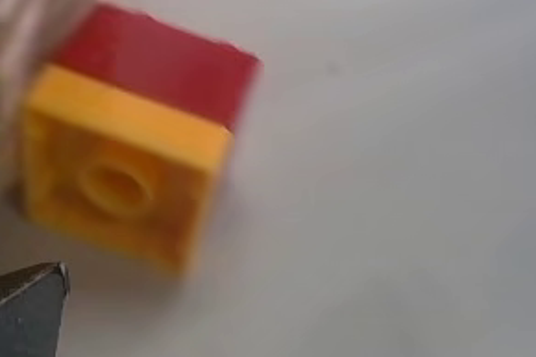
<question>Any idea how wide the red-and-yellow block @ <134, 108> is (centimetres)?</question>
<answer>3.1 centimetres</answer>
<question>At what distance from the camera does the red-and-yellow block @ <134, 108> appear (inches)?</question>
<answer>4.5 inches</answer>
